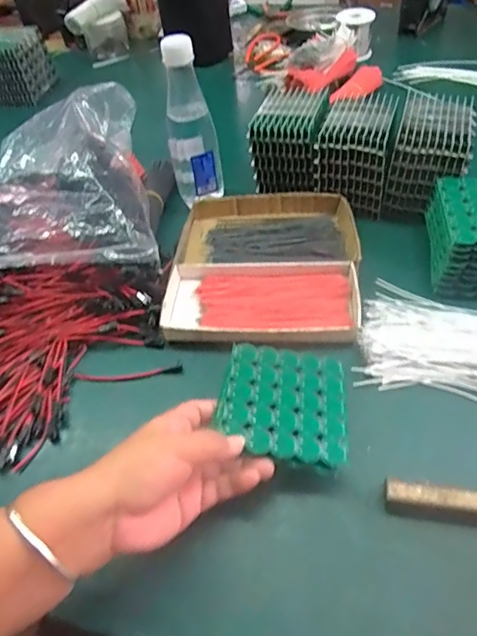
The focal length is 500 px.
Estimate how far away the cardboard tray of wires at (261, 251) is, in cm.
52.6
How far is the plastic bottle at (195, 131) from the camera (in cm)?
56.3
